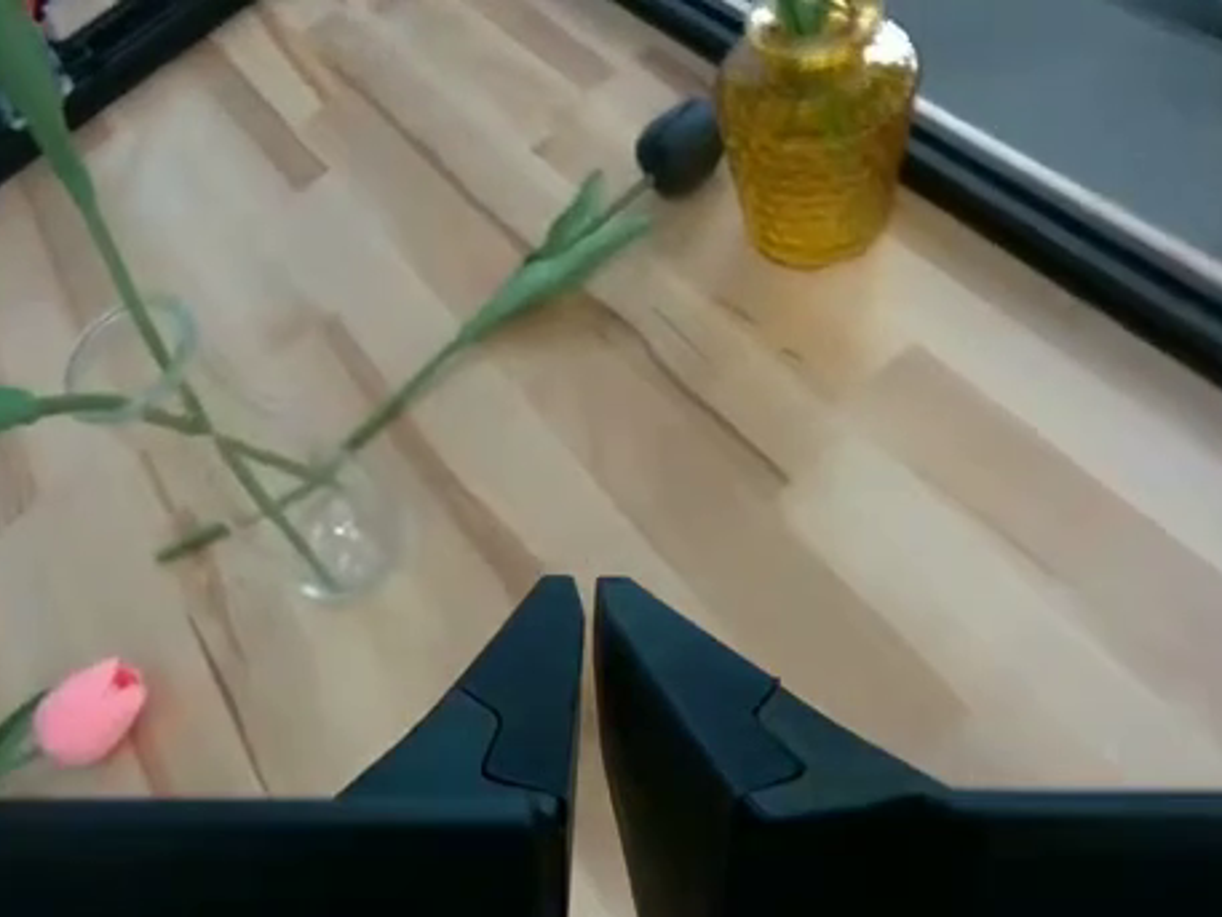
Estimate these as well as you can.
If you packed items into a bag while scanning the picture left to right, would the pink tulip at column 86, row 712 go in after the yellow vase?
no
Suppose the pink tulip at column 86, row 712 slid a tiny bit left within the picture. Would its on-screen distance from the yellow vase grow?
yes
